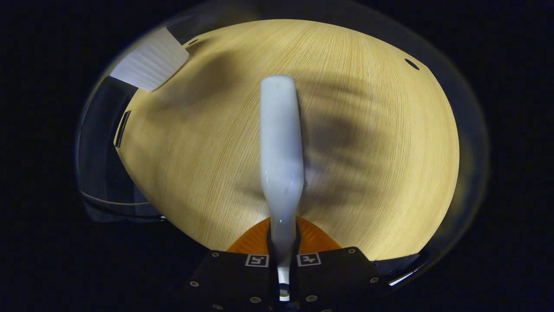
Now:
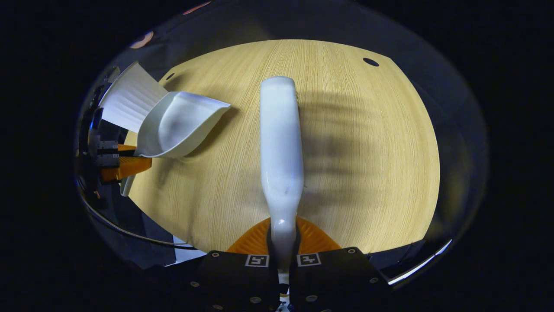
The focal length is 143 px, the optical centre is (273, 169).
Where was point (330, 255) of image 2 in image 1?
on the gripper
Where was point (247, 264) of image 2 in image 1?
on the gripper
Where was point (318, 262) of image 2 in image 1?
on the gripper
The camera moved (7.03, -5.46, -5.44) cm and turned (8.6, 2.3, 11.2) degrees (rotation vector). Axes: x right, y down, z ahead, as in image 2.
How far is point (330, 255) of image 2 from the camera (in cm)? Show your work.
Same point in image 1: it moves with the camera, so can't triangulate
Estimated depth: about 6.5 cm
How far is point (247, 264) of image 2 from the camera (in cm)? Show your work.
Same point in image 1: it moves with the camera, so can't triangulate
Estimated depth: about 6.1 cm
